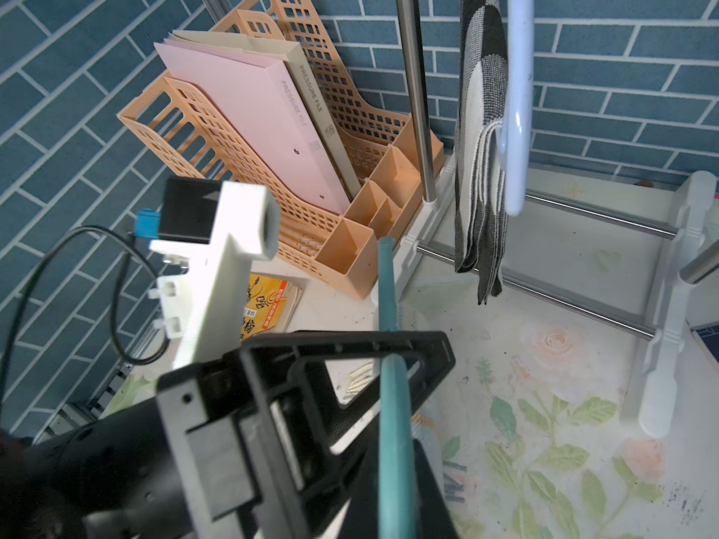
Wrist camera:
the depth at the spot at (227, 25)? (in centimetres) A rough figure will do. 51 centimetres
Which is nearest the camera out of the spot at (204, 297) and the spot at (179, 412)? The spot at (179, 412)
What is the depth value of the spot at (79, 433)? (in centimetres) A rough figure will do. 13 centimetres
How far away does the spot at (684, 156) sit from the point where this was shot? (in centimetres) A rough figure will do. 44 centimetres
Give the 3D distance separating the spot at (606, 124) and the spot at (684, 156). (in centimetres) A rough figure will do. 13 centimetres
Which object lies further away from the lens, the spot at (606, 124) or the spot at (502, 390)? The spot at (606, 124)
